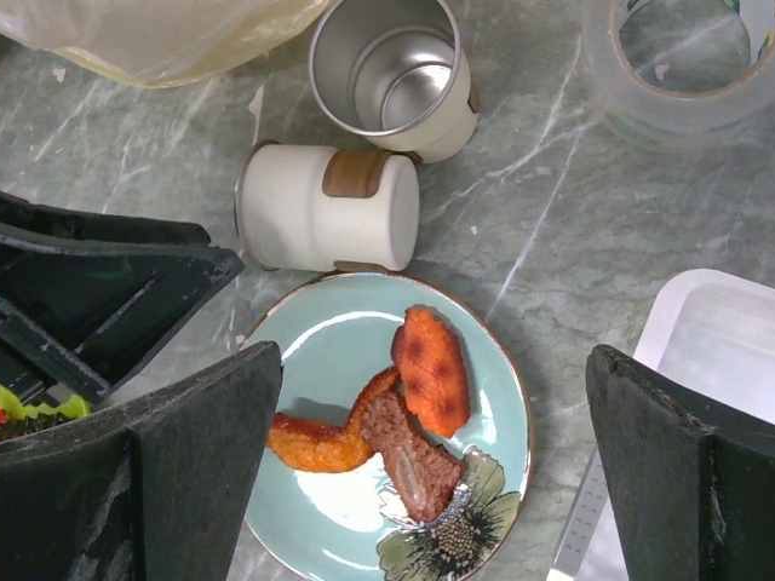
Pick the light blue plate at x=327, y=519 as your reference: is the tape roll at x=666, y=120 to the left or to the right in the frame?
right
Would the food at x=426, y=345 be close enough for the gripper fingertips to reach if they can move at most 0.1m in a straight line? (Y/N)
N
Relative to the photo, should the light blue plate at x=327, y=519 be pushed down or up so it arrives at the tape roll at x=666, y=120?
up
